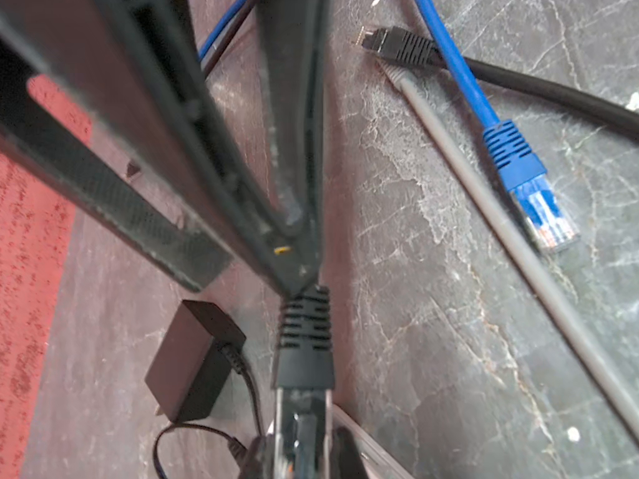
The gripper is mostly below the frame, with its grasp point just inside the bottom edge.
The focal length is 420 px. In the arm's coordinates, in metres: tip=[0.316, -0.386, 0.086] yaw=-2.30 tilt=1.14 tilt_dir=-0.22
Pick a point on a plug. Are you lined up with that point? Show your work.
Plug: at (300, 362)
Where the gripper would land if it went straight down: (455, 449)
Offset right in the image ≈ 0.010 m (measured parallel to the ground, though from here the point appears left of the landing spot)
Offset up in the image ≈ 0.017 m
Image right, in the arm's axes = (cos(yaw), sin(yaw)) = (cos(-2.30), sin(-2.30)) = (-0.666, -0.746)
Image up, in the arm's axes = (-sin(yaw), cos(yaw)) = (0.746, -0.666)
Move = offset right * image right + offset up * image up = 0.010 * (-0.666, -0.746) + 0.017 * (0.746, -0.666) = (0.006, -0.019) m
Goal = tip + move = (0.316, -0.386) + (0.006, -0.019) = (0.322, -0.405) m
Distance to move = sqrt(0.006^2 + (-0.019)^2) = 0.01992 m
Lined up (within 0.02 m)? 0.01992 < 0.02, so yes
